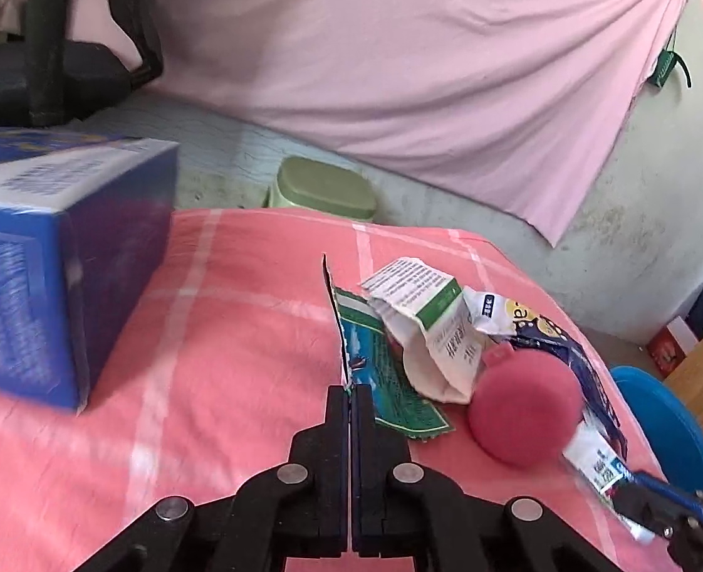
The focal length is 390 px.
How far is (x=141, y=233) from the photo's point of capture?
0.156 metres

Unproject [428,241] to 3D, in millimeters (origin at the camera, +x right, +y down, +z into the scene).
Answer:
(65, -37, 317)

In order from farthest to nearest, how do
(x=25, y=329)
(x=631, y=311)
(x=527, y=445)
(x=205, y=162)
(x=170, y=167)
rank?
(x=631, y=311)
(x=205, y=162)
(x=170, y=167)
(x=527, y=445)
(x=25, y=329)

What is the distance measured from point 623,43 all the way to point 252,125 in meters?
1.116

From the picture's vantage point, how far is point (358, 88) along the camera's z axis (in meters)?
0.868

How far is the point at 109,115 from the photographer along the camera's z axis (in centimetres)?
84.5

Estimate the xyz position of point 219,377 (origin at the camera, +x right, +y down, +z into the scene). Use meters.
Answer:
(-0.053, 0.037, 0.146)

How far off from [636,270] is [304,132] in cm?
149.9

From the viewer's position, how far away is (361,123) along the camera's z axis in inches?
36.61

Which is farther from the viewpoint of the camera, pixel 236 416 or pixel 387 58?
pixel 387 58

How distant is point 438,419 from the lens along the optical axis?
0.164 metres

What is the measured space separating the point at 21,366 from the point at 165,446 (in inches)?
2.33

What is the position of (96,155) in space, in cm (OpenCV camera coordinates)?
(-10.7, -5.6, 12.9)

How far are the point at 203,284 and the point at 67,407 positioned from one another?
0.104 meters

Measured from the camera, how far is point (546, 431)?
0.151m

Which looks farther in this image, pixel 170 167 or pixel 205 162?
pixel 205 162

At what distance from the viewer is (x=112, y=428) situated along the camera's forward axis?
10.9cm

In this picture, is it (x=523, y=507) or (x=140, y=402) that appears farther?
(x=140, y=402)

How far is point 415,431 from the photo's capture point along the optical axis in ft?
0.496

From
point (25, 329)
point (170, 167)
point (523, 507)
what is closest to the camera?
point (523, 507)

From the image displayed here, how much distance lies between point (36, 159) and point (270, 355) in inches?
5.28

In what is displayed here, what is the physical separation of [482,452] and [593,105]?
1.169m

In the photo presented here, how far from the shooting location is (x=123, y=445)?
0.107m
